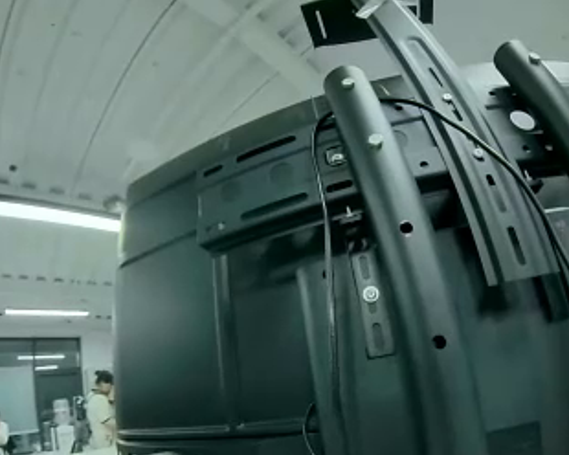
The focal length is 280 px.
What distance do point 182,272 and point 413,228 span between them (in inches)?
14.41

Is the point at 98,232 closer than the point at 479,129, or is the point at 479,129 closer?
the point at 479,129

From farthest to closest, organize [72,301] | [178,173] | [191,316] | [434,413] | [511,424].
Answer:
1. [72,301]
2. [178,173]
3. [191,316]
4. [511,424]
5. [434,413]

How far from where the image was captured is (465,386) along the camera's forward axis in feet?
0.48

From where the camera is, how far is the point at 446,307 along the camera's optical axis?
0.576 ft

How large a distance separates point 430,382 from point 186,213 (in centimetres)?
46.9

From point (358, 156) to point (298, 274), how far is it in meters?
0.16

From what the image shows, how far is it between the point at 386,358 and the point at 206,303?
0.891 ft

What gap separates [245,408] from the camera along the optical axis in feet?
0.99

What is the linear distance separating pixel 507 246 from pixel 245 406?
1.152ft

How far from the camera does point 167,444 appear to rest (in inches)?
11.69

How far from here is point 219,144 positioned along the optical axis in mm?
597

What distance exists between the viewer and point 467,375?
0.491 feet

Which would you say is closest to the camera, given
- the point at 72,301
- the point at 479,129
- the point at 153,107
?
the point at 479,129

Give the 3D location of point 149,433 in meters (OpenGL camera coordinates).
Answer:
(-0.221, -0.298, -0.327)

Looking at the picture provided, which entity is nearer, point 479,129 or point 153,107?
point 479,129

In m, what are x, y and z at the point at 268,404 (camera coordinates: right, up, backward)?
(-0.023, -0.215, -0.295)

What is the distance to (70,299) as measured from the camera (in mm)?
3613

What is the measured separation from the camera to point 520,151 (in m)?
0.26

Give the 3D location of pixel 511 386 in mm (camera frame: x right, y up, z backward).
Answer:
(226, -139, -190)

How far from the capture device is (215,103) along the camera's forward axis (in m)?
1.89

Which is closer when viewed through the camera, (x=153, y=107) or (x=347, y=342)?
(x=347, y=342)

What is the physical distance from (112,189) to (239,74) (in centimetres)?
142.7
